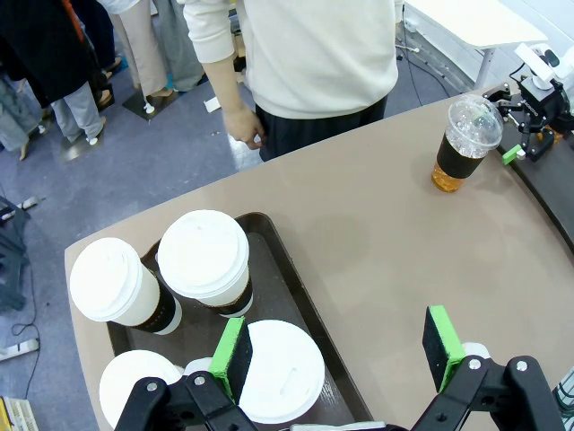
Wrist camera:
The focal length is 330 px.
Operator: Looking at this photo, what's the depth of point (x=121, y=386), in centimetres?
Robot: I'd say 24.6 cm.
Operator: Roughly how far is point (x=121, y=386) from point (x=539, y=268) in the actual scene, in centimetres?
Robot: Just about 62.6 cm.
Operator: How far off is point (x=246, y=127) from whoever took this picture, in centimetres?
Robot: Approximately 72.6 cm.
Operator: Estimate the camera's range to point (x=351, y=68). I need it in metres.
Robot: Maybe 0.582 m.
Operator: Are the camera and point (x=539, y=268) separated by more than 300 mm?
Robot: Yes
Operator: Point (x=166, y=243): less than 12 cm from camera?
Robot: No
